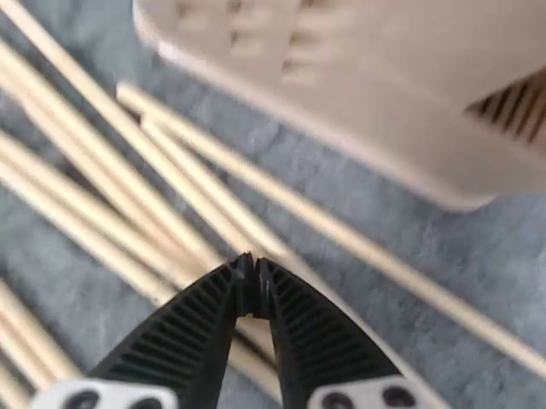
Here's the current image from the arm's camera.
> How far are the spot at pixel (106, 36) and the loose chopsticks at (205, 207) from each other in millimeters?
Approximately 67 mm.
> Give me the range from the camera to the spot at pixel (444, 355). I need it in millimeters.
Approximately 139 mm.
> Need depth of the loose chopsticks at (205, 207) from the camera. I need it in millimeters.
Approximately 129 mm.
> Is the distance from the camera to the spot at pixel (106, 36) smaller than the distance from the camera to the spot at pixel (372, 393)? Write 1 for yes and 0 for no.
0
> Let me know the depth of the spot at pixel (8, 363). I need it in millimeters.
Approximately 120 mm.
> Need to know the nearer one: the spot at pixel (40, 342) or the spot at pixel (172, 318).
The spot at pixel (172, 318).
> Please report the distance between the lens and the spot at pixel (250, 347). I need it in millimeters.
Approximately 129 mm.
